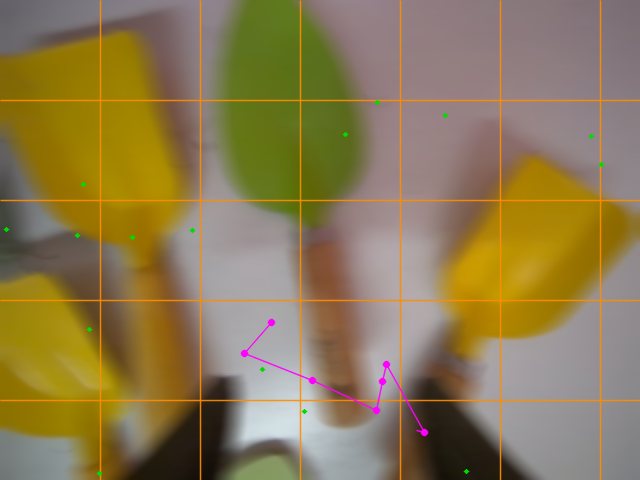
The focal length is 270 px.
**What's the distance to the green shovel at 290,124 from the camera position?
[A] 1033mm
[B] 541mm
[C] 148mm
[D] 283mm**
[C] 148mm

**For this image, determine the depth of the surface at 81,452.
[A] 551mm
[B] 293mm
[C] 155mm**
[C] 155mm

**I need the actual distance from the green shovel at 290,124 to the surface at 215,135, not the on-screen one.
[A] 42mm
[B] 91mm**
[A] 42mm

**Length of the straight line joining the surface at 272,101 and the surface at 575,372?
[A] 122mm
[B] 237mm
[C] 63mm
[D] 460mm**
[B] 237mm

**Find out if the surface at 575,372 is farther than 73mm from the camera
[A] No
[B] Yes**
[B] Yes

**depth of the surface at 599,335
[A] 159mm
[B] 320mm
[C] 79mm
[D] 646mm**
[A] 159mm

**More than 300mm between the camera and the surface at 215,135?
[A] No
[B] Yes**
[A] No

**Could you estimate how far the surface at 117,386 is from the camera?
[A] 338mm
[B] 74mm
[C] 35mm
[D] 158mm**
[D] 158mm

